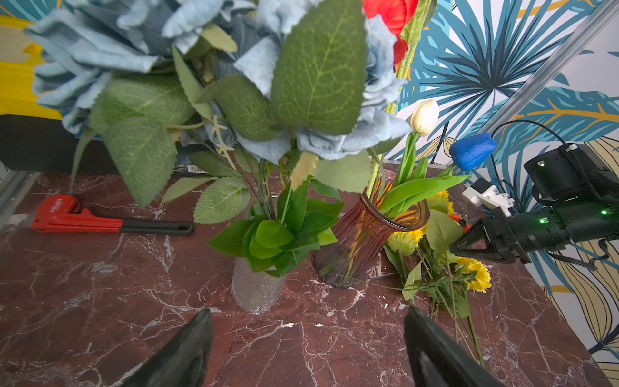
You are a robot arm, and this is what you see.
Before grasping the blue tulip at (471, 149), what lateral and vertical alignment move is needed?
The move is 18.2 centimetres right and 1.9 centimetres up.
Fingertips to the white tulip at (424, 118): how far?
roughly 28.2 centimetres
how far ahead along the gripper direction is the blue tulip at (471, 149)
That'd be 17.3 centimetres.
